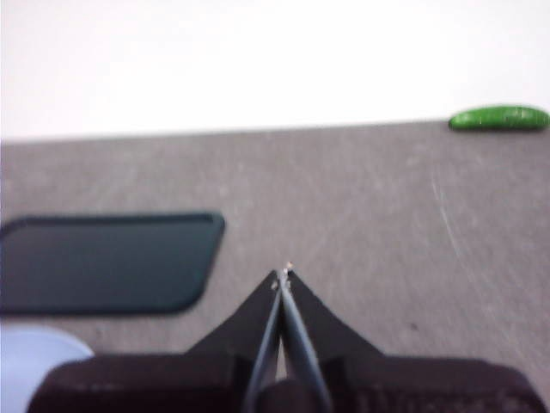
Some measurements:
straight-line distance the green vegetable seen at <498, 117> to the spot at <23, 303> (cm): 73
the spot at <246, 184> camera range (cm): 55
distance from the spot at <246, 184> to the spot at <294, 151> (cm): 15
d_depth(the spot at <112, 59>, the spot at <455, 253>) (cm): 34
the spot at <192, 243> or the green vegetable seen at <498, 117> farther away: green vegetable seen at <498, 117>
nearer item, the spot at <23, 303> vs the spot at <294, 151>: spot at <23, 303>
